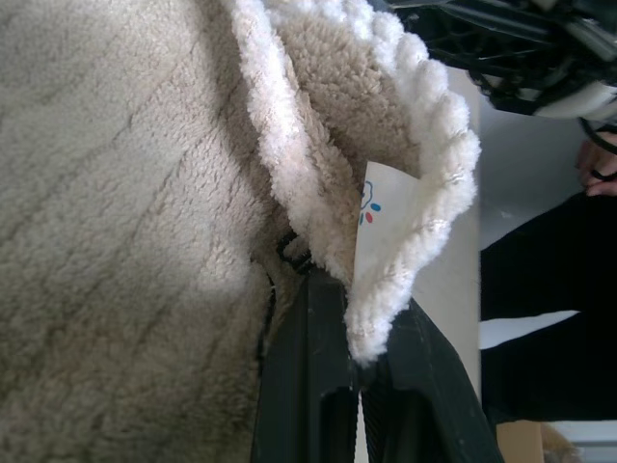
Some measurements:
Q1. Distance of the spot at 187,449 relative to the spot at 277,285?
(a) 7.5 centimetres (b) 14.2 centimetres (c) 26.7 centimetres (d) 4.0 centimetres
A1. d

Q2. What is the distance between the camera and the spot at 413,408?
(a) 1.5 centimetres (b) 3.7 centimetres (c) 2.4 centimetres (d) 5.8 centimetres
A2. d

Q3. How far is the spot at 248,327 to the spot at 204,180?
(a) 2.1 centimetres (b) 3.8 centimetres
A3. b

